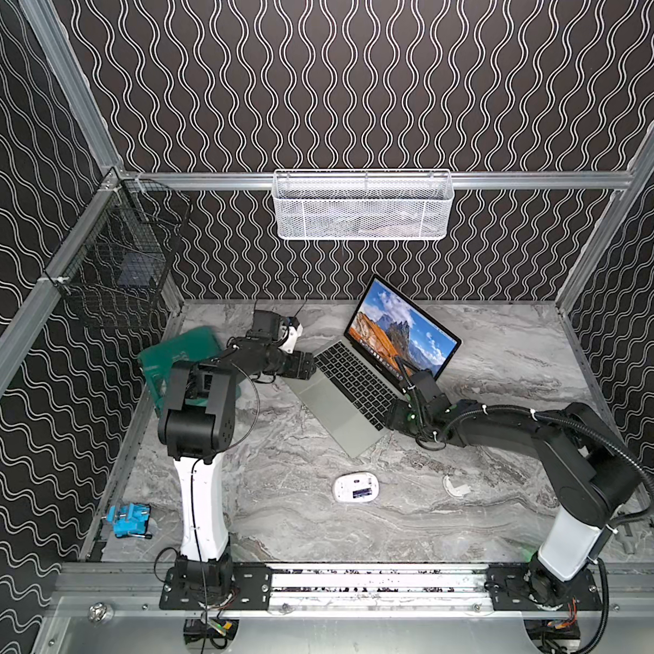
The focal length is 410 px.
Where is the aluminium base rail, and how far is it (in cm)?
(286, 590), 76.8 cm
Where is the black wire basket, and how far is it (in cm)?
(126, 255), 100.4 cm
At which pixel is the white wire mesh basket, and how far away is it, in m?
(322, 204), 1.040 m
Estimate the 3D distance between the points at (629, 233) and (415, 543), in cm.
88.5
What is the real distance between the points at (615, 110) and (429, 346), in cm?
62.8
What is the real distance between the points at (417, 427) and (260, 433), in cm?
38.2
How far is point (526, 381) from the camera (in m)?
1.051
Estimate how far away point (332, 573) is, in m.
0.787
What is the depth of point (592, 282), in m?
1.143
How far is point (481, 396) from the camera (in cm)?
103.0
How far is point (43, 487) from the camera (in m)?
0.730
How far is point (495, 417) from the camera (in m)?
0.635
